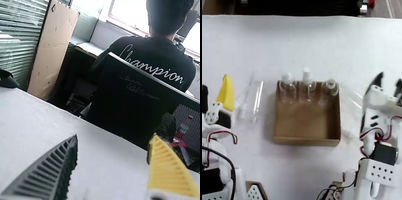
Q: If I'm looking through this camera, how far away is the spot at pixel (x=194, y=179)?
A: 48.8 cm
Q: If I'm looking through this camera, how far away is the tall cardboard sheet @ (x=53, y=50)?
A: 119.1 cm
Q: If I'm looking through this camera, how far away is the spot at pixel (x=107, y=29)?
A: 207.4 cm
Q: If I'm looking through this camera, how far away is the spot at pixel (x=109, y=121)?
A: 62.8 cm
